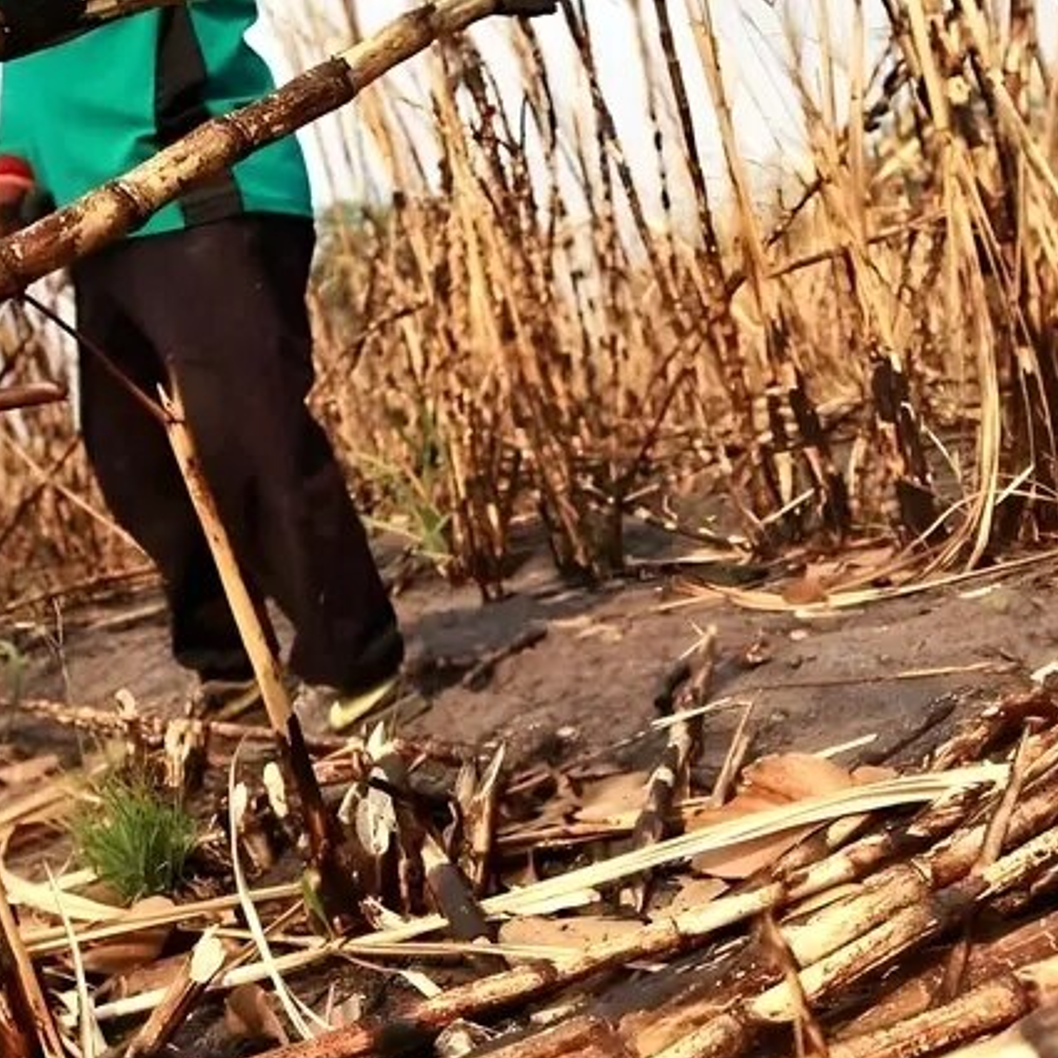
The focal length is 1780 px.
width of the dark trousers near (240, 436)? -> Probably around 43.6 cm.
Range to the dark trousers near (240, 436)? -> 350.1 cm.
